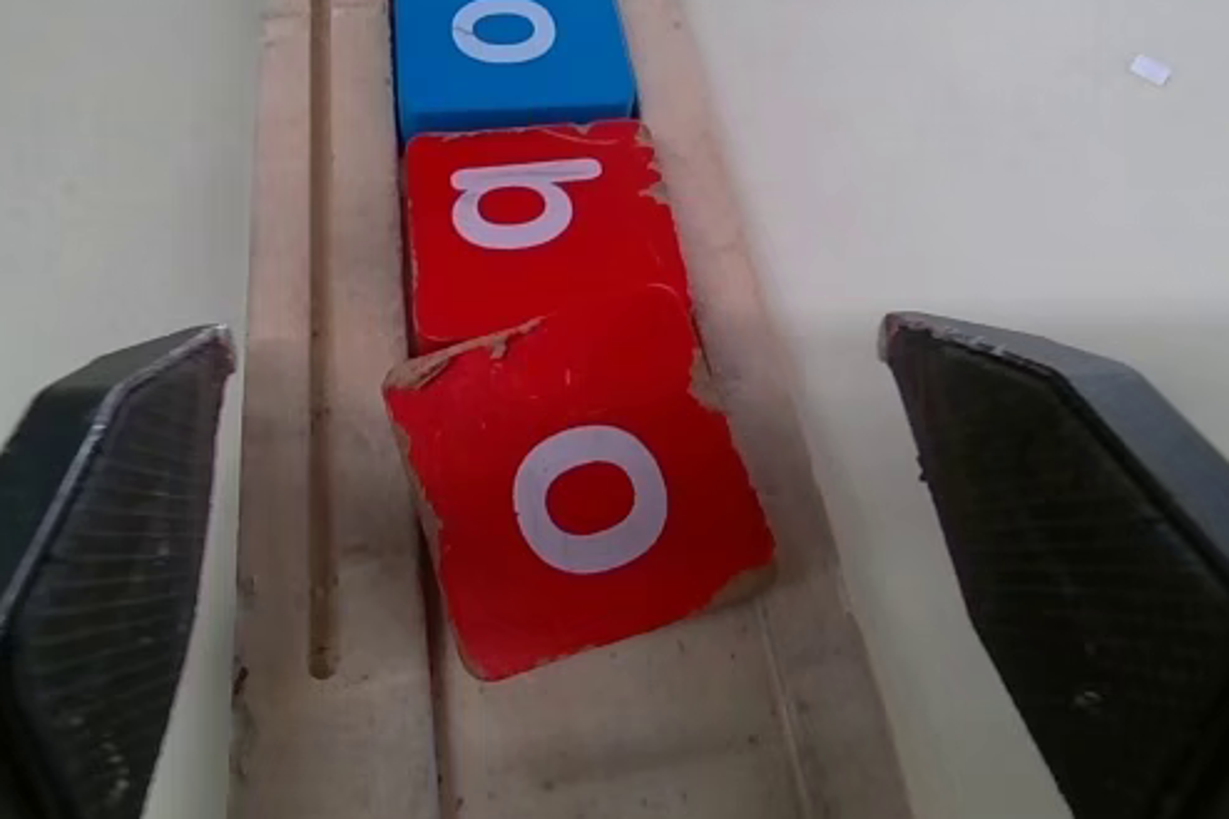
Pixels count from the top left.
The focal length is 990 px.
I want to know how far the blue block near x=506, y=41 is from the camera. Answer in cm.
13.2 centimetres
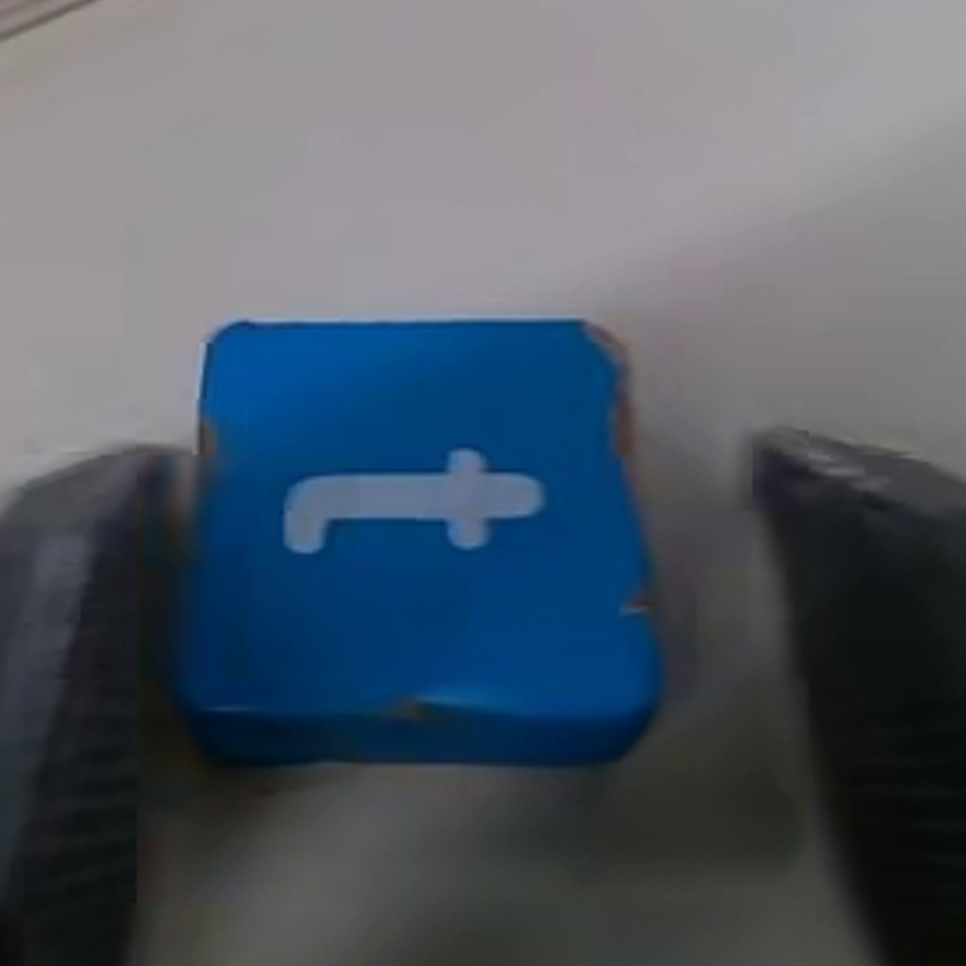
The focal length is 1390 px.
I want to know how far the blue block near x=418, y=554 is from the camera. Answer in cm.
9.4 centimetres
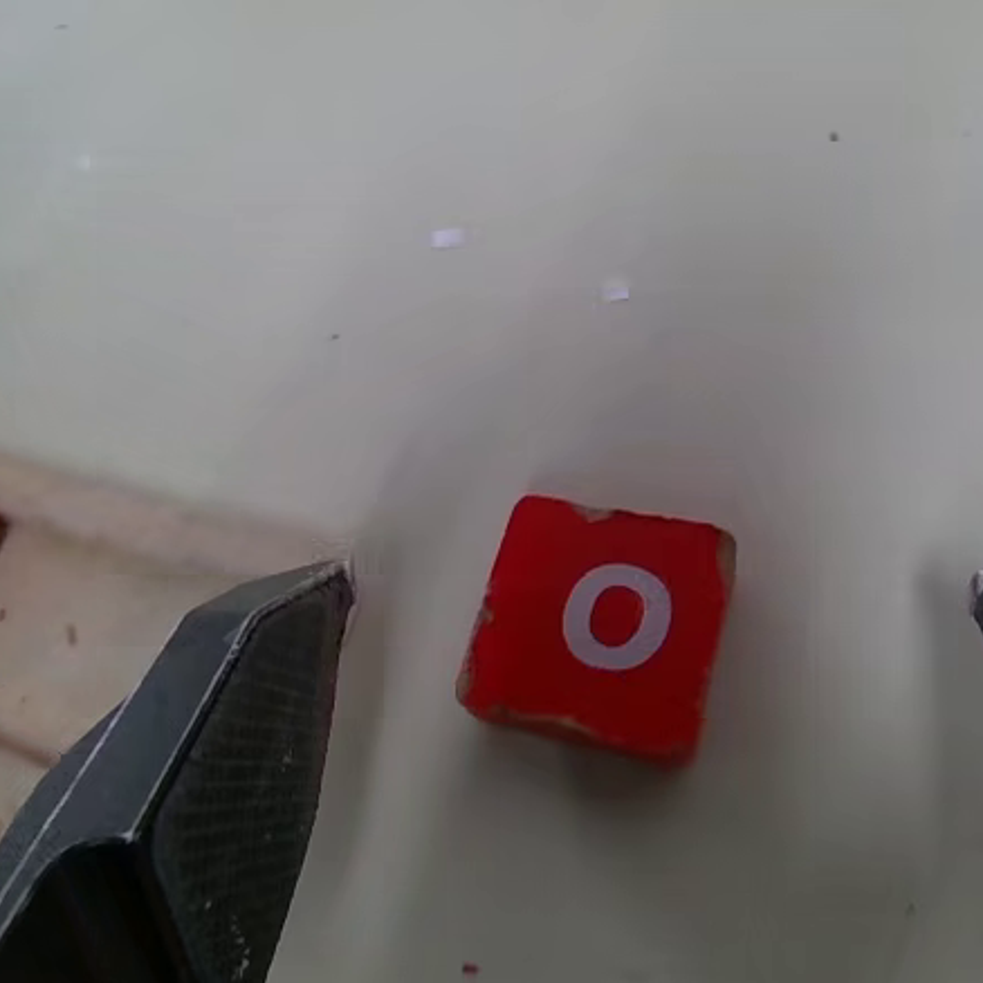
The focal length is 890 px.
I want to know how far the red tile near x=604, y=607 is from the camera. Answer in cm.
10.3 centimetres
